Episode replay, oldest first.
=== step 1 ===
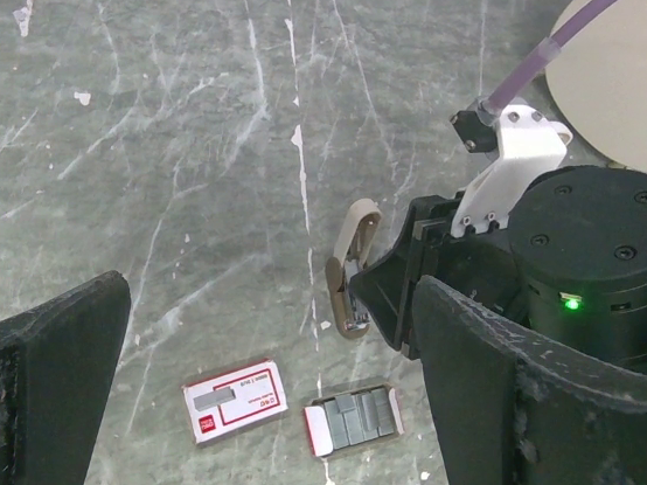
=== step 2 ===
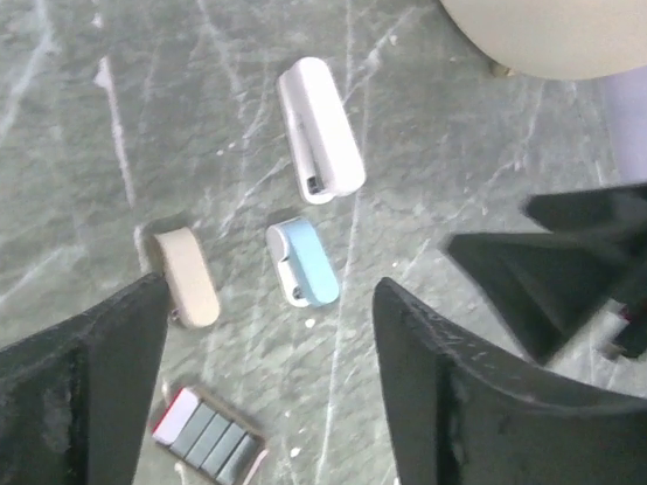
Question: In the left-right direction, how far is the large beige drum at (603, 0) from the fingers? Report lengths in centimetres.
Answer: right 24.8 centimetres

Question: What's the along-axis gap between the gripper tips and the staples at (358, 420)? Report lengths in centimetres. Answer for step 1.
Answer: 4.6 centimetres

